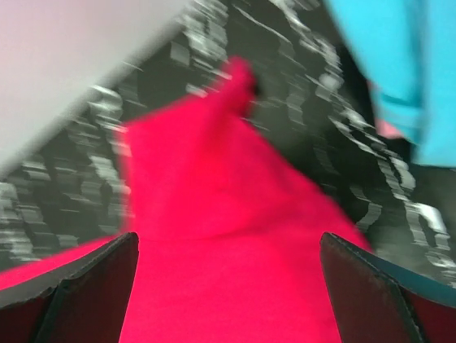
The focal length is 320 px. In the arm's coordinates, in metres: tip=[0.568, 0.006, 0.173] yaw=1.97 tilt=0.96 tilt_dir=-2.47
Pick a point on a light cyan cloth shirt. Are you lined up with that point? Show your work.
Light cyan cloth shirt: at (420, 49)
Going straight down, the gripper lands at: (288, 226)
Offset right in the image ≈ 0.096 m
Offset up in the image ≈ 0.112 m
Image right, in the arm's axes = (cos(yaw), sin(yaw)) = (cos(1.97), sin(1.97)) = (-0.389, 0.921)
Image up, in the arm's axes = (-sin(yaw), cos(yaw)) = (-0.921, -0.389)
Move = offset right × image right + offset up × image up = 0.096 × (-0.389, 0.921) + 0.112 × (-0.921, -0.389) = (-0.140, 0.045) m
Goal = tip + move = (0.568, 0.006) + (-0.140, 0.045) = (0.428, 0.051) m
Distance to move = √((-0.140)² + 0.045²) = 0.147 m
Lined up (within 0.02 m)? 0.147 ≥ 0.02, so no
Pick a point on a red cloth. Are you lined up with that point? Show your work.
Red cloth: at (229, 310)
Going straight down, the gripper lands at: (288, 226)
Offset right in the image ≈ -0.060 m
Offset up in the image ≈ -0.082 m
Image right, in the arm's axes = (cos(yaw), sin(yaw)) = (cos(1.97), sin(1.97)) = (-0.389, 0.921)
Image up, in the arm's axes = (-sin(yaw), cos(yaw)) = (-0.921, -0.389)
Move = offset right × image right + offset up × image up = -0.060 × (-0.389, 0.921) + (-0.082) × (-0.921, -0.389) = (0.099, -0.023) m
Goal = tip + move = (0.568, 0.006) + (0.099, -0.023) = (0.667, -0.017) m
Distance to move = √(0.099² + (-0.023)²) = 0.102 m
Lined up (within 0.02 m)? 0.102 ≥ 0.02, so no
